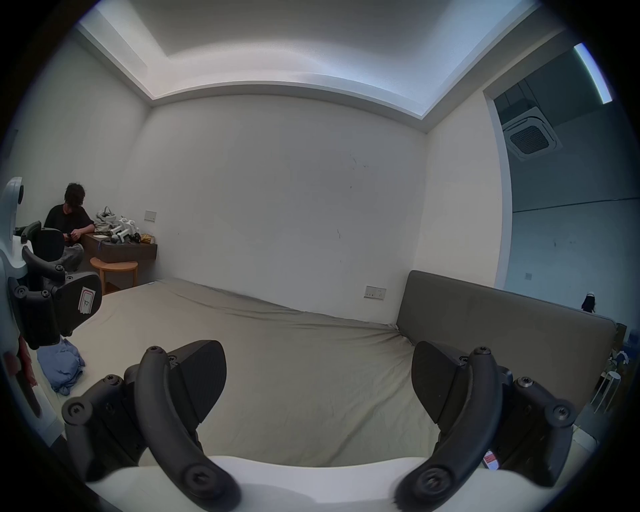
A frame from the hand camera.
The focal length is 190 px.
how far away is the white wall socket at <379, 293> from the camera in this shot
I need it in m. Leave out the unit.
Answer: 1.483
